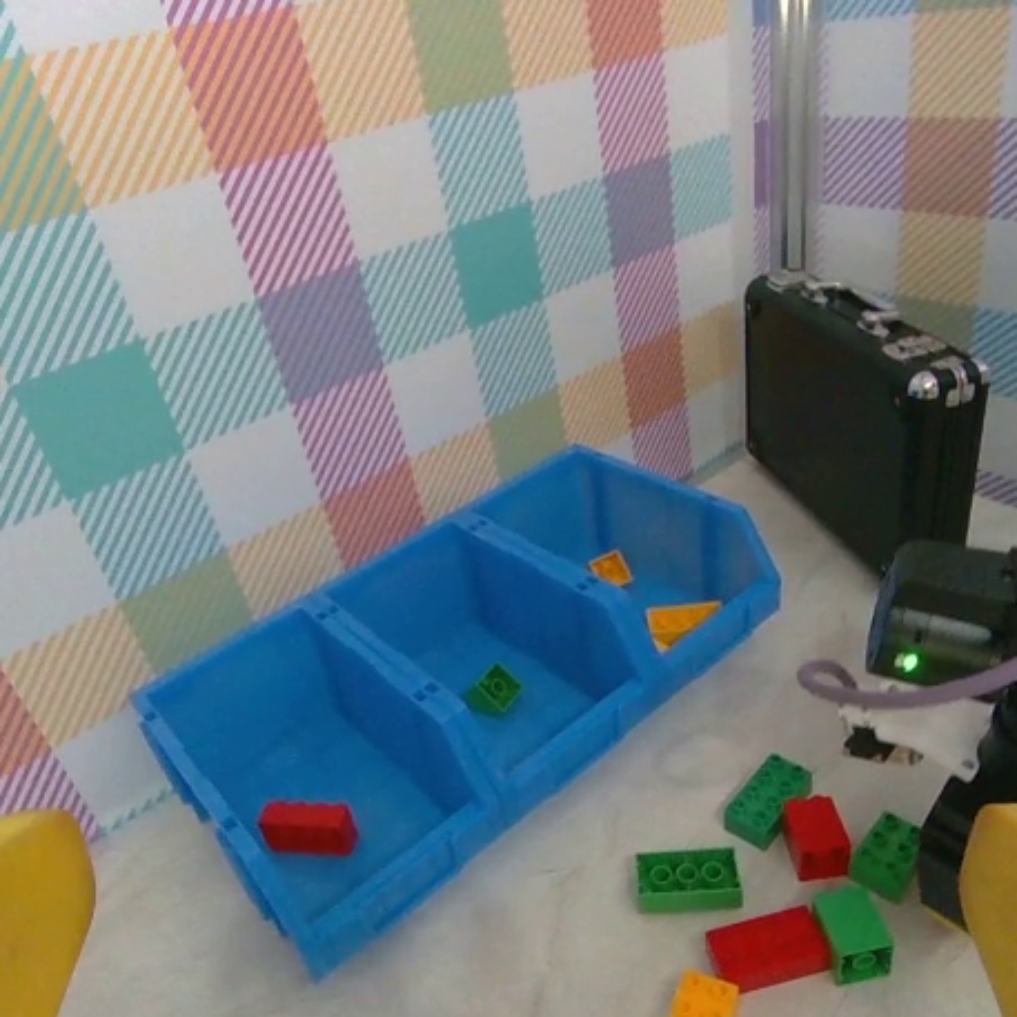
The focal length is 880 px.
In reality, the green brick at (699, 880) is 0.037 m wide.
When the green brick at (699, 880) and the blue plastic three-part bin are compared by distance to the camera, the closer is the green brick.
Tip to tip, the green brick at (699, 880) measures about 0.064 m.
